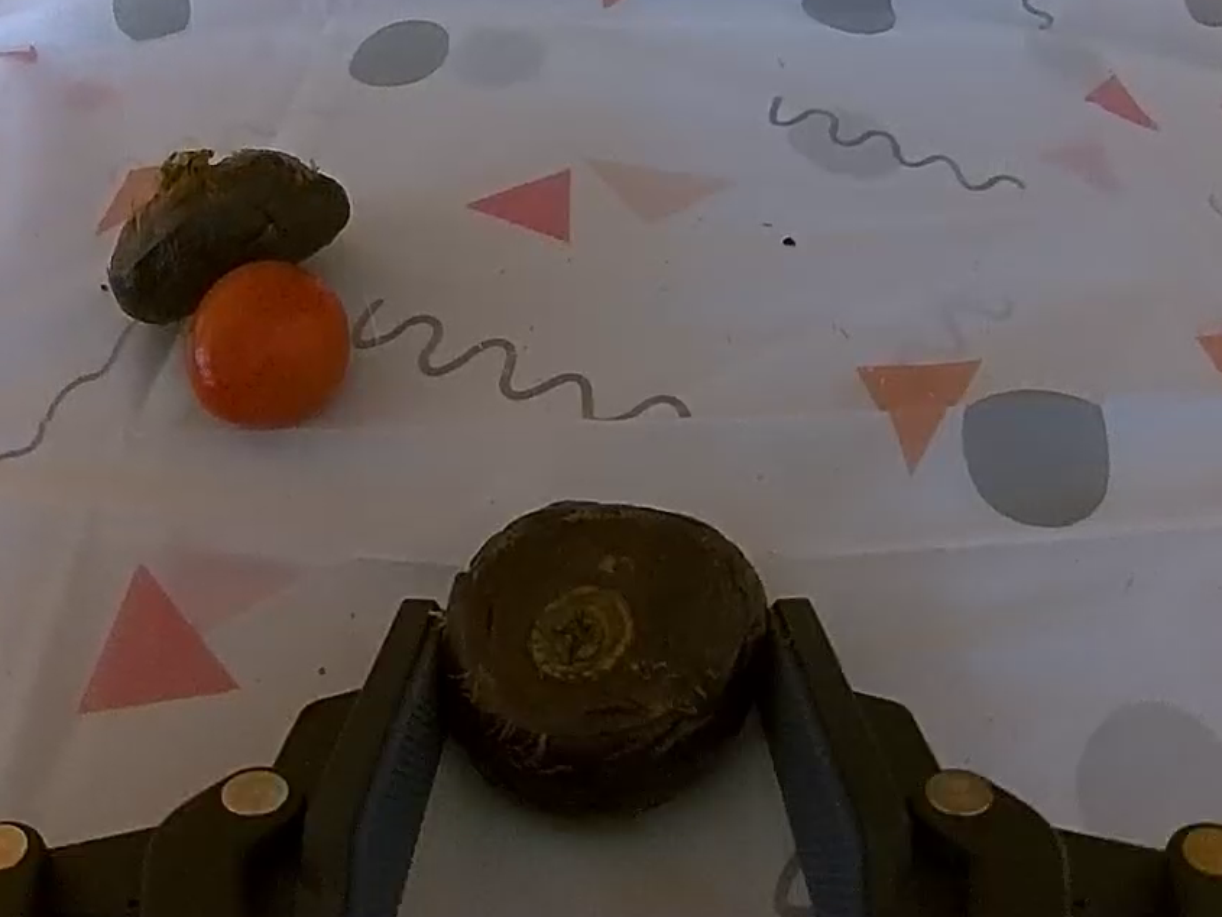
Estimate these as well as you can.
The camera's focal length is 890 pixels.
If a robot misplaced the orange fruit at <263, 333> onto the dark round fruit at <602, 632>'s location, which direction in the image fixes it, right or left?
Left
Moving your eyes upward from the bottom of the picture, which do you hit first: the orange fruit at <263, 333> or the dark round fruit at <602, 632>?
The dark round fruit
If this photo were mirrored left to right, would the orange fruit at <263, 333> end up on the left half?
No
